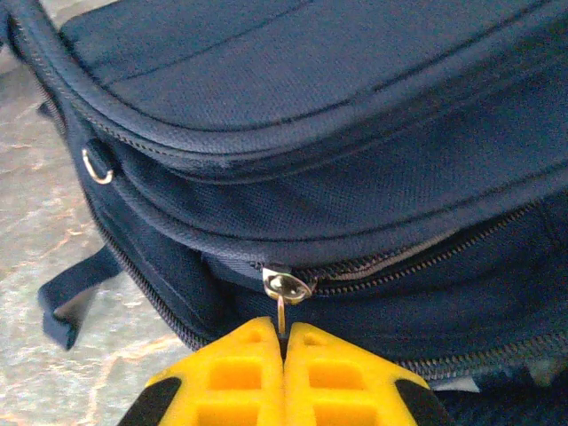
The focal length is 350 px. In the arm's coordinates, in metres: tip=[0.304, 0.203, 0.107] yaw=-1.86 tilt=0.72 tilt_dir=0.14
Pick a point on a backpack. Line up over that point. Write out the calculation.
Backpack: pixel (351, 163)
Going straight down, the gripper lands at: (349, 309)
Offset right in the picture ≈ 0.018 m
Offset up in the picture ≈ 0.048 m
Picture right, in the arm's axes = (cos(yaw), sin(yaw)) = (cos(-1.86), sin(-1.86)) = (-0.285, -0.958)
Picture up, in the arm's axes = (-sin(yaw), cos(yaw)) = (0.958, -0.285)
Move = offset right · picture right + offset up · picture up = 0.018 · (-0.285, -0.958) + 0.048 · (0.958, -0.285) = (0.041, -0.031) m
Target = tip + move = (0.304, 0.203) + (0.041, -0.031) = (0.345, 0.172) m
Length of the move = √(0.041² + (-0.031)²) = 0.051 m
Lined up before the move (within 0.02 m)? 0.051 ≥ 0.02, so no
